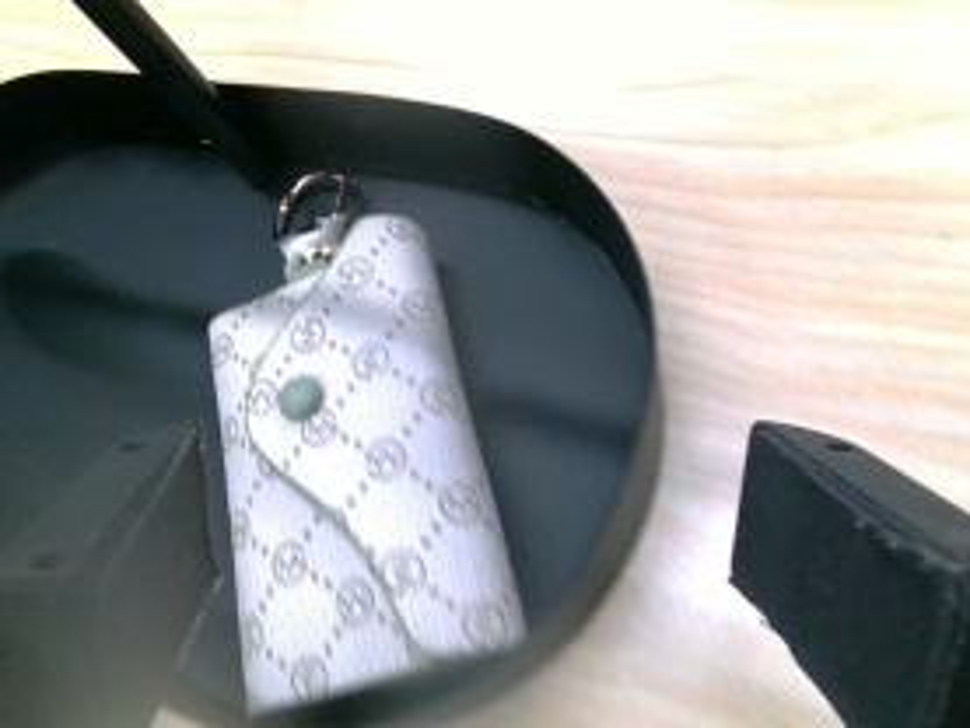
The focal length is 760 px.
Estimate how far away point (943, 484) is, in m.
0.145
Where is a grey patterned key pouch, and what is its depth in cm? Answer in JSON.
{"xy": [376, 596], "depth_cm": 15.4}
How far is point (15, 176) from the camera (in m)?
0.291
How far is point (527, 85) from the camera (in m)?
0.219
